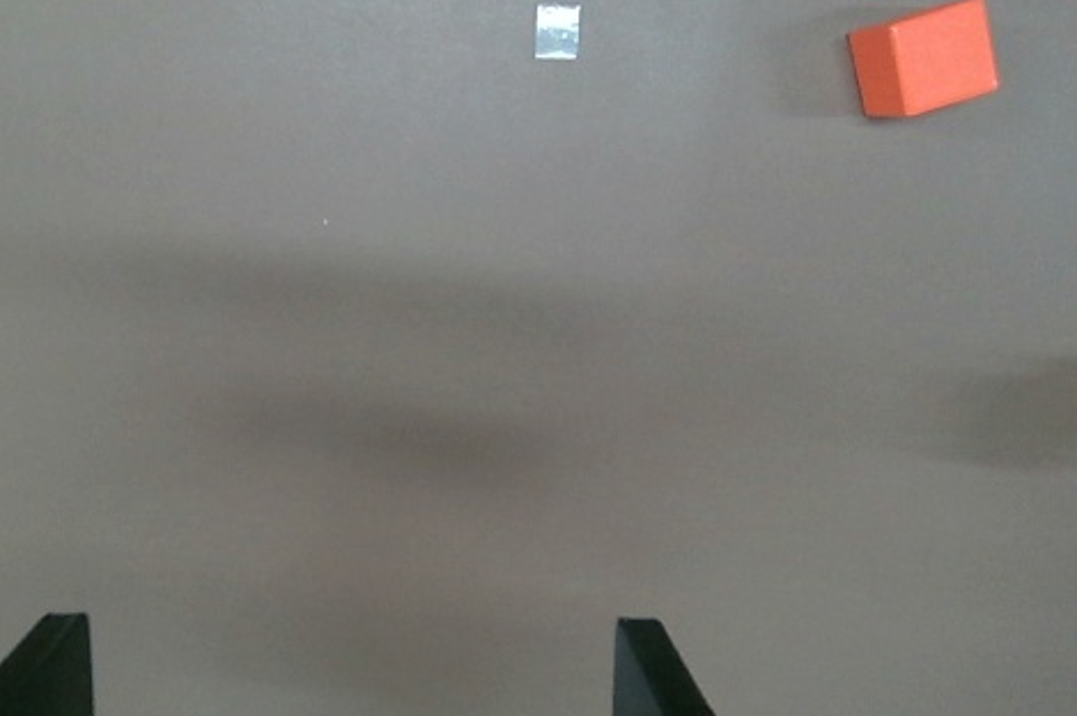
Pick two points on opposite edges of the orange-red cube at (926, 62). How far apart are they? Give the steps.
Physical size: about 5.0 cm
Edge pixels: (914, 15), (937, 106)
Apparent size = sqrt((937 - 914)^2 + (106 - 15)^2) = 94 px
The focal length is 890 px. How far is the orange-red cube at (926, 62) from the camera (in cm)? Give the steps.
Depth = focal length * physical size / apparent size = 890 * 5.0 / 94 = 47.3 cm
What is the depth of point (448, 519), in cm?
57.5
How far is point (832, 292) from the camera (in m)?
0.539
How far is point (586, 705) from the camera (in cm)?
60.1
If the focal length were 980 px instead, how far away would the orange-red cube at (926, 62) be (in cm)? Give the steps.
Depth = focal length * physical size / apparent size = 980 * 5.0 / 94 = 52.1 cm
